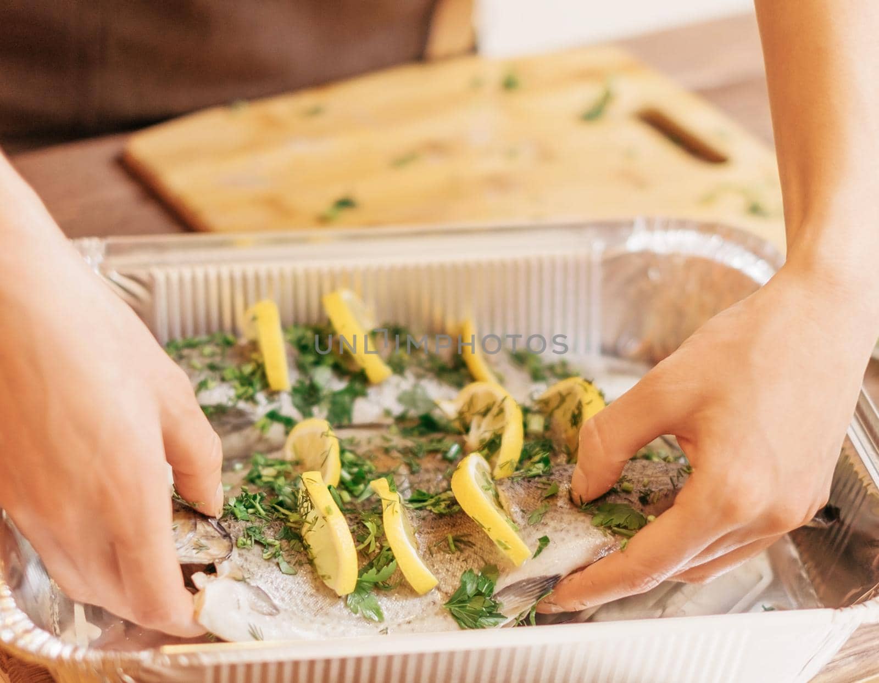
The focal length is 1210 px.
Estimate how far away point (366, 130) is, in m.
0.749
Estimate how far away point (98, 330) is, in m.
0.373
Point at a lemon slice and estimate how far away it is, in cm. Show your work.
Position in the image: (329, 537)
Opposite edges: (310, 472), (345, 594)
Size in the image = √((345 - 310)² + (594 - 472)²) = 127 px
Real size ≈ 4.8 cm
Depth = focal length · real size / size in the image = 1210 · 4.8 / 127 = 45.7 cm
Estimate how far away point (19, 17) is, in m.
0.617
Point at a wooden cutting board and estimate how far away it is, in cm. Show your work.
Position in the image: (467, 151)
Opposite edges: (129, 156), (762, 146)
Size in the image = √((762 - 129)² + (156 - 146)²) = 633 px
Real size ≈ 38.2 cm
Depth = focal length · real size / size in the image = 1210 · 38.2 / 633 = 73.0 cm
